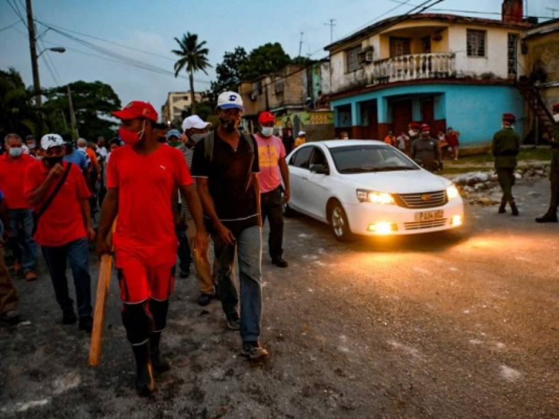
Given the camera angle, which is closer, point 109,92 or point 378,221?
point 378,221

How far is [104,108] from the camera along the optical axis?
213 ft

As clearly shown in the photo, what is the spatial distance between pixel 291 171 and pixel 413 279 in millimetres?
4155

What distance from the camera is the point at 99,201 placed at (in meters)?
12.1

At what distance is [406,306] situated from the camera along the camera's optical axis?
4.32 metres

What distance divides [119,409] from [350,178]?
4.90m

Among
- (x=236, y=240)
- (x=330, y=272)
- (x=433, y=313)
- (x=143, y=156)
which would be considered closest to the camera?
(x=143, y=156)

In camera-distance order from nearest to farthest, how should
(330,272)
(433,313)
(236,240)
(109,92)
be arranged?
(236,240) < (433,313) < (330,272) < (109,92)

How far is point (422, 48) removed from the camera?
79.2 feet

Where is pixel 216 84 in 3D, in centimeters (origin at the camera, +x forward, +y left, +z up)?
(5675, 797, 1594)

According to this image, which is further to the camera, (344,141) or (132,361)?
(344,141)

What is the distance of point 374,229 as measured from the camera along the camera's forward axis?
20.9ft

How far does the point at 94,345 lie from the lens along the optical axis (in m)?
3.06

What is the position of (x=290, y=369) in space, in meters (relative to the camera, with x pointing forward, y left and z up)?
(3.23, -0.08, -1.15)

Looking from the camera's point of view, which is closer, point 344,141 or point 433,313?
point 433,313

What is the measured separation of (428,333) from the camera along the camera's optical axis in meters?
3.71

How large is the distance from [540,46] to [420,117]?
717cm

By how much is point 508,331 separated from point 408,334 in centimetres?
82

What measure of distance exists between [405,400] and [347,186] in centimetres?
422

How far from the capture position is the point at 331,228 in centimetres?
817

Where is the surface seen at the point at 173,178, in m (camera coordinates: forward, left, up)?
(2.99, 0.71, 0.21)

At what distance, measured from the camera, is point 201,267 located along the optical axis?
4.66 m

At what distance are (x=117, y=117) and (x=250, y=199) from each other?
3.69 ft
